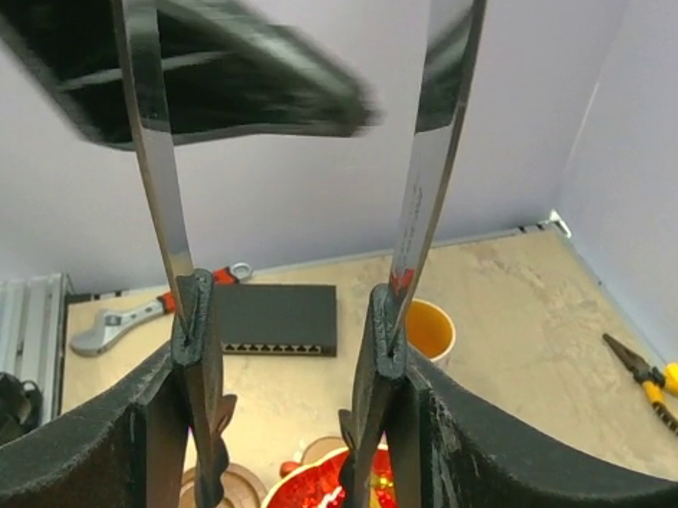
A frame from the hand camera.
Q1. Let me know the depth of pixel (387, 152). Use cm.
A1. 83.7 cm

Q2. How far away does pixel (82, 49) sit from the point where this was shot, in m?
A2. 0.153 m

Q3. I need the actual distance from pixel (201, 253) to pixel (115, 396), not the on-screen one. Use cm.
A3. 77.1 cm

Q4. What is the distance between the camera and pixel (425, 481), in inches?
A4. 4.0 in

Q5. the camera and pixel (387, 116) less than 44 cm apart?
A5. No

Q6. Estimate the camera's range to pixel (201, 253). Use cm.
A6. 85.6 cm

